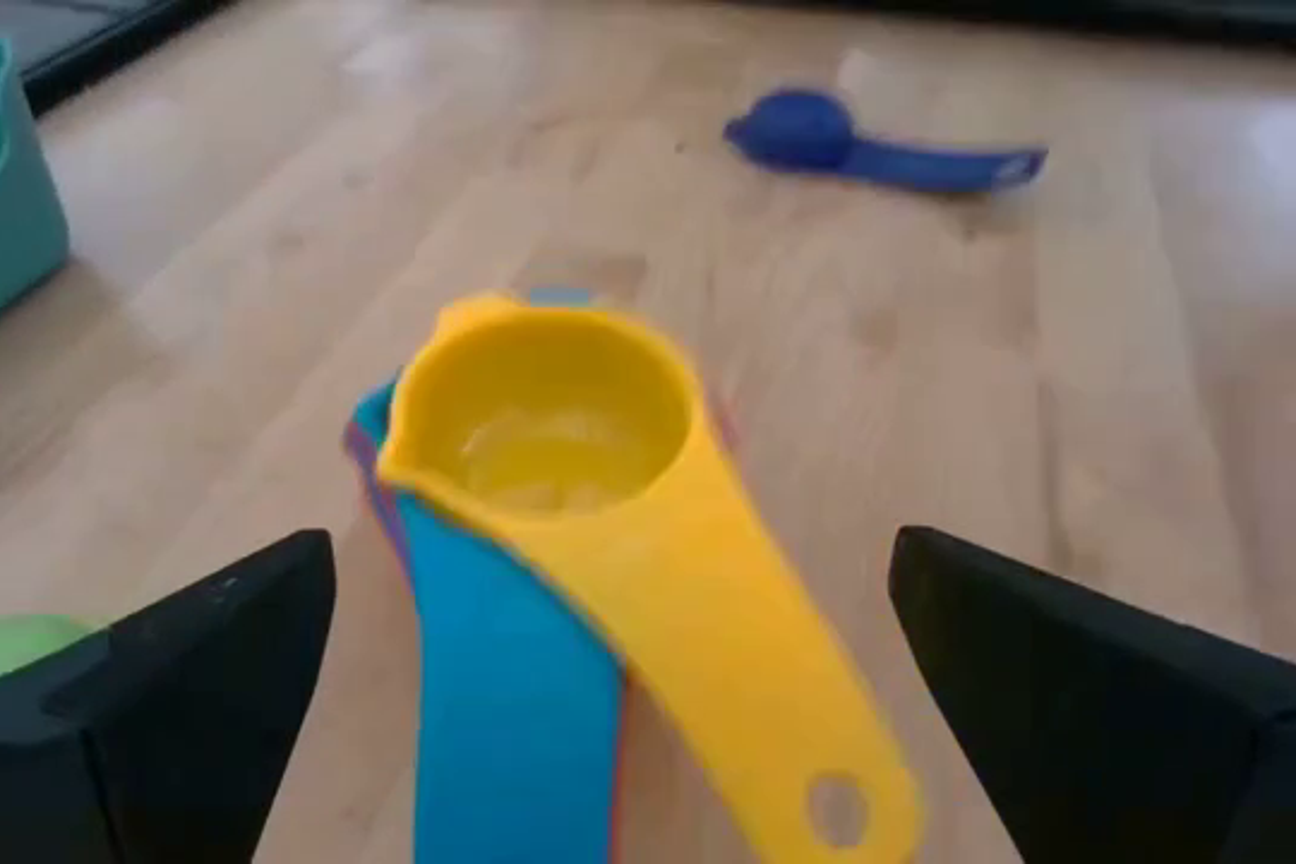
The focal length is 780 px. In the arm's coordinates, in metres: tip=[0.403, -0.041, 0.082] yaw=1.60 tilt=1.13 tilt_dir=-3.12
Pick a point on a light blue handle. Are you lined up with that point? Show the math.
Light blue handle: at (510, 697)
Spot straight below the gripper: (597, 674)
Error right in the image ≈ -0.015 m
Error up in the image ≈ -0.003 m
Image right, in the arm's axes = (cos(yaw), sin(yaw)) = (cos(1.60), sin(1.60)) = (-0.029, 1.000)
Image up, in the arm's axes = (-sin(yaw), cos(yaw)) = (-1.000, -0.029)
Move = error right × image right + error up × image up = -0.015 × (-0.029, 1.000) + (-0.003) × (-1.000, -0.029) = (0.003, -0.015) m
New position = tip + move = (0.403, -0.041) + (0.003, -0.015) = (0.406, -0.056) m
Length of the move = √(0.003² + (-0.015)²) = 0.015 m
Lined up (within 0.02 m)? 0.015 < 0.02, so yes
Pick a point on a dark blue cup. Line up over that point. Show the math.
Dark blue cup: at (817, 133)
Spot straight below the gripper: (597, 674)
Error right in the image ≈ 0.112 m
Error up in the image ≈ 0.266 m
Image right, in the arm's axes = (cos(yaw), sin(yaw)) = (cos(1.60), sin(1.60)) = (-0.029, 1.000)
Image up, in the arm's axes = (-sin(yaw), cos(yaw)) = (-1.000, -0.029)
Move = error right × image right + error up × image up = 0.112 × (-0.029, 1.000) + 0.266 × (-1.000, -0.029) = (-0.269, 0.104) m
New position = tip + move = (0.403, -0.041) + (-0.269, 0.104) = (0.134, 0.063) m
Length of the move = √((-0.269)² + 0.104²) = 0.288 m
Lined up already (within 0.02 m)? 0.288 ≥ 0.02, so no
